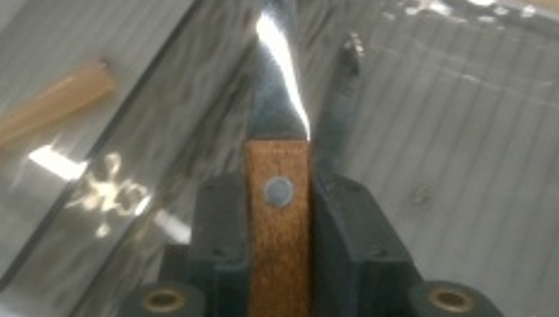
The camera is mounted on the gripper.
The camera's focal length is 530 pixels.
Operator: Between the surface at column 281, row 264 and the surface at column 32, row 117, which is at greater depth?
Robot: The surface at column 32, row 117.
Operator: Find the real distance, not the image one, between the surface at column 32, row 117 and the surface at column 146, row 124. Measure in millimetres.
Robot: 95 mm.
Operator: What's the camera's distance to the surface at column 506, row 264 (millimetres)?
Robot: 227 mm.
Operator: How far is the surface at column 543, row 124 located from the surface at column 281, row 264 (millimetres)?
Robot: 213 mm.
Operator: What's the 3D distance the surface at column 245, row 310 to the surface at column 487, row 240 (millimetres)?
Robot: 185 mm.
